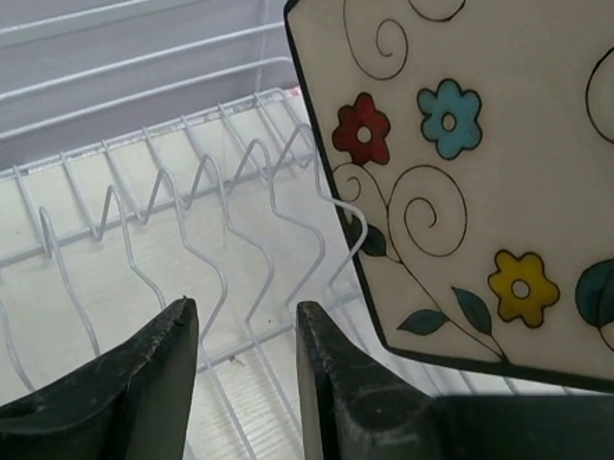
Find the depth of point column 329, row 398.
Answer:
8.3 cm
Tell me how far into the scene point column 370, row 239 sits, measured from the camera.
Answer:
31.6 cm
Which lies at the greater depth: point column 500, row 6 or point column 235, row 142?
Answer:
Point column 235, row 142
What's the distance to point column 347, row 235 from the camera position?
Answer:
32.9 cm
